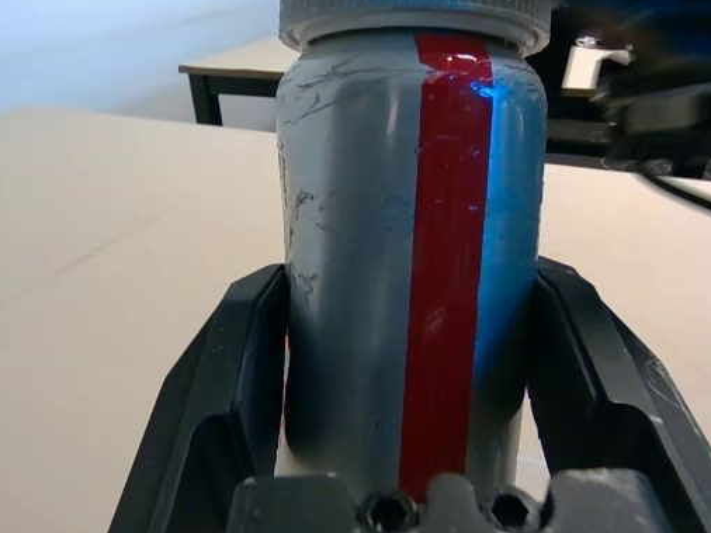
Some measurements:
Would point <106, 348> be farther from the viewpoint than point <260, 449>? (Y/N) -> Y
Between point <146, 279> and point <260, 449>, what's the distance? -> 0.412 m
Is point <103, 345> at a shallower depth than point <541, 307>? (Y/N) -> N
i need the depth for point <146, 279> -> 0.468 m
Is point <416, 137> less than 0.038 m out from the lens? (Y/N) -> N
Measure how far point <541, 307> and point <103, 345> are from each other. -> 0.362 m
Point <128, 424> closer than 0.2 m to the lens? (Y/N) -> N
